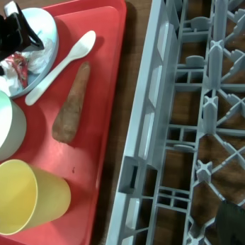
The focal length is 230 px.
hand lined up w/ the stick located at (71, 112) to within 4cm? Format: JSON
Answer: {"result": false}
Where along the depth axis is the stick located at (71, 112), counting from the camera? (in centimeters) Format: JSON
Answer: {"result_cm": 31.1}
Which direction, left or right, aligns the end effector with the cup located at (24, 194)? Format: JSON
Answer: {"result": "left"}
